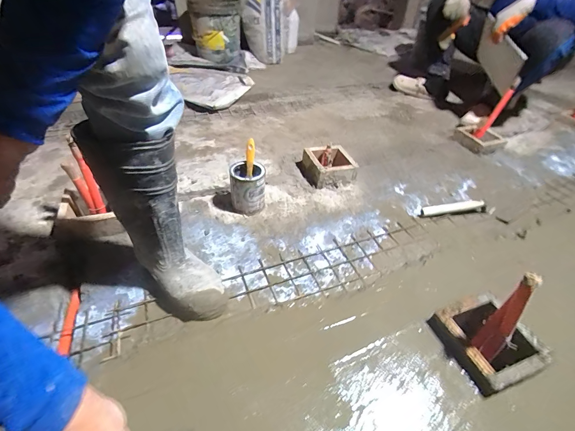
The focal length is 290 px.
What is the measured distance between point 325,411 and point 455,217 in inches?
28.25

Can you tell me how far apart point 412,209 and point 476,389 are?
54.5cm

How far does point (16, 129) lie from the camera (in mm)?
294

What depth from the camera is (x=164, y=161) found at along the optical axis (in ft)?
1.64

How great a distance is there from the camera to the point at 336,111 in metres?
1.55

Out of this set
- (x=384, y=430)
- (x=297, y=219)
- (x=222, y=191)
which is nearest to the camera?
(x=384, y=430)

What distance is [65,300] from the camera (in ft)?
2.27

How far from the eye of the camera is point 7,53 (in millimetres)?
285

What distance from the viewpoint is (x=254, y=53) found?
1854 mm

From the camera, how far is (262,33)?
1780 mm

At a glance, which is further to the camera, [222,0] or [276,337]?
[222,0]

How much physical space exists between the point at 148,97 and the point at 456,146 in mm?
1360

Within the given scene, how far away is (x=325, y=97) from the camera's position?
162.7cm

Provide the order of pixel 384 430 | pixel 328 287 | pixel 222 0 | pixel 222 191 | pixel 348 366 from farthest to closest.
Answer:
pixel 222 0, pixel 222 191, pixel 328 287, pixel 348 366, pixel 384 430

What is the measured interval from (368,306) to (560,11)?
1120 mm

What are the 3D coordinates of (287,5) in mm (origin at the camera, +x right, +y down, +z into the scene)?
(-2, -1268, 1752)

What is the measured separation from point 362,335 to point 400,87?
1620 mm

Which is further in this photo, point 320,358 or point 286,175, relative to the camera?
point 286,175

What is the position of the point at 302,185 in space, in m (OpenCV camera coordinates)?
(0.052, -0.106, 1.016)

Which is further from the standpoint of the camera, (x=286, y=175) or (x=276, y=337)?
(x=286, y=175)

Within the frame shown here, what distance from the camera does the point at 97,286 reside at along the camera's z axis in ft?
2.27

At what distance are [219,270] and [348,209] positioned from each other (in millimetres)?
449

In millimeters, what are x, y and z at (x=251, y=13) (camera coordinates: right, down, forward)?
(-218, -1220, 1754)
